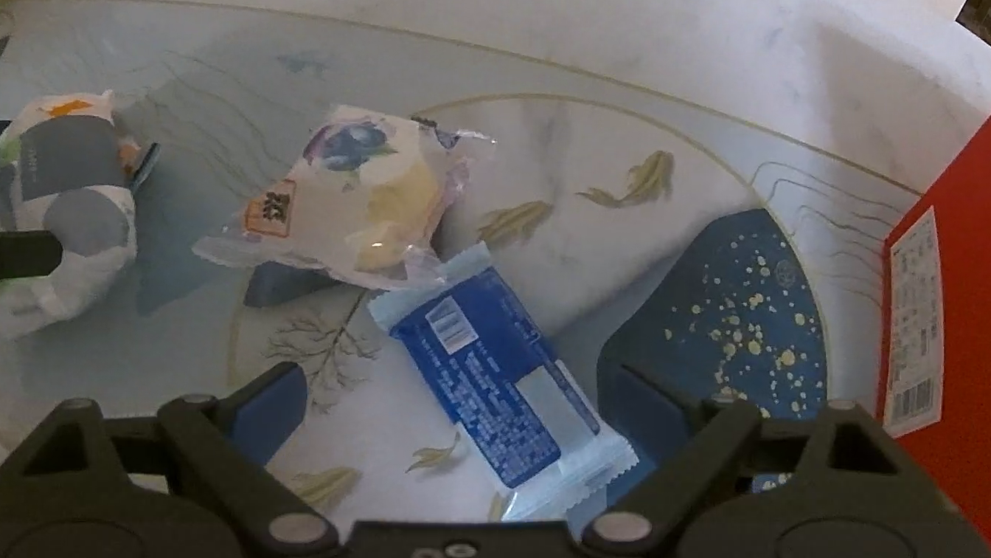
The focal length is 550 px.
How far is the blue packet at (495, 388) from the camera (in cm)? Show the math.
Real span ≈ 3.9 cm
Endpoints: (450, 418), (554, 351)
Span in pixels = √((554 − 450)² + (418 − 351)²) = 124 px
Depth = focal length × real span / span in pixels = 550 × 3.9 / 124 = 17.3 cm
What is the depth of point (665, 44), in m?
0.27
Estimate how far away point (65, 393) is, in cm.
17.2
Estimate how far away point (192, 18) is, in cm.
29.0
